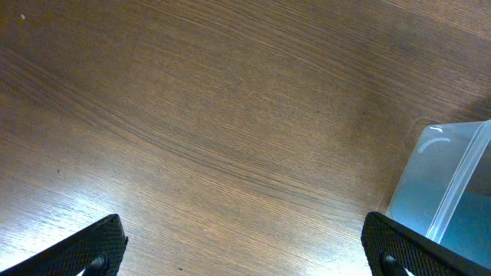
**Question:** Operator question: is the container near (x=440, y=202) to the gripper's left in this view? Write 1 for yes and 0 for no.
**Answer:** 0

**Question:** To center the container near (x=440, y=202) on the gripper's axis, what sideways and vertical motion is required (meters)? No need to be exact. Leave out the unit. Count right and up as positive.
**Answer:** 0.17, -0.07

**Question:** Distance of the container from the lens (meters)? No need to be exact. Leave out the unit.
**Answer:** 0.21

